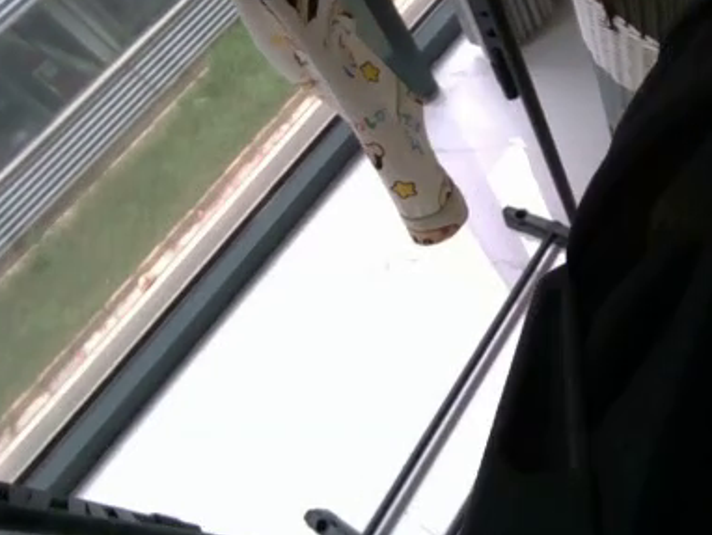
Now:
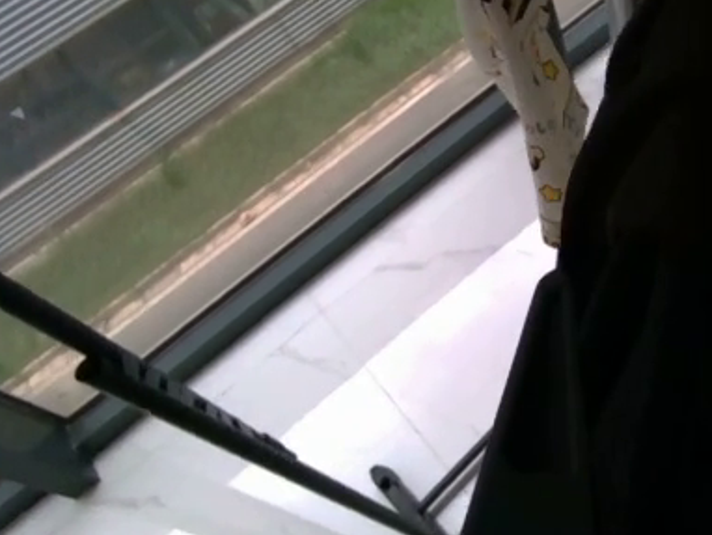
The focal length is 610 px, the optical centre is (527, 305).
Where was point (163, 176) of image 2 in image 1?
[39, 258]
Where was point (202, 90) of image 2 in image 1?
[63, 156]
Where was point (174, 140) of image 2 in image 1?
[45, 213]
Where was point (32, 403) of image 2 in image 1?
out of view
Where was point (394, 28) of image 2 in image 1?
[258, 58]
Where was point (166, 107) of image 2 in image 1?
[27, 180]
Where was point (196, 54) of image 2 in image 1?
[48, 121]
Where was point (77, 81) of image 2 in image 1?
out of view
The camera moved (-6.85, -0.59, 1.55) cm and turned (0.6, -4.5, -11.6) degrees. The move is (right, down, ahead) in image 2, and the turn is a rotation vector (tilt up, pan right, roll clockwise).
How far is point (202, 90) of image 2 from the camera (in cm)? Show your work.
In image 1: (63, 156)
Lens distortion: small
Corrected for the turn = (63, 156) rotated by (-0.6, 4.5, 11.6) degrees = (171, 90)
Shift in x = 171 - 202 = -31 px
Pixels from centre = 171 - 527 = -356 px
Depth = (focal length * move right - pixels from centre * move ahead) / shift = (610 * (-6.85) - (-356) * 1.55) / (-31) = (-4178.5 - (-551.8)) / (-31) = -3626.7 / (-31) = 117.0 cm
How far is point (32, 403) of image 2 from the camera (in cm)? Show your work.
In image 1: out of view, so can't triangulate
Estimated depth ~ 129.2 cm
